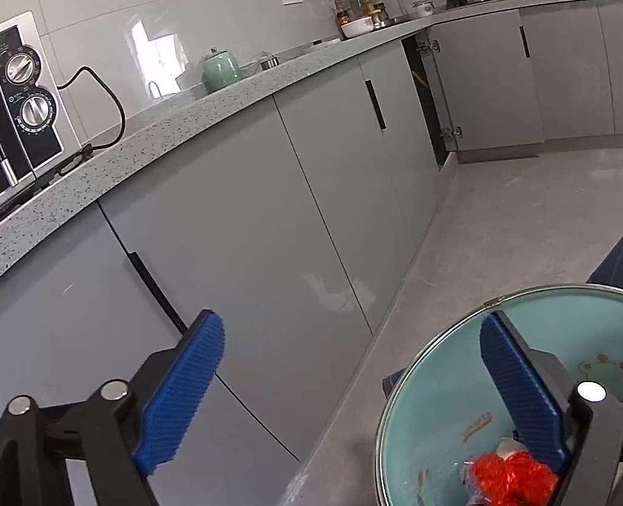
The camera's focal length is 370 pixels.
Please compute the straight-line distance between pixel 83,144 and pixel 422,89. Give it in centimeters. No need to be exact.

150cm.

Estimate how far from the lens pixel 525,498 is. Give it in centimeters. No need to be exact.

20cm.

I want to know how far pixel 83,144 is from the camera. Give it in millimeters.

867mm.

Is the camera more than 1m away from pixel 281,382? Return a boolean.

False

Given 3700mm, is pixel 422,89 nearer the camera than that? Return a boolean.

True

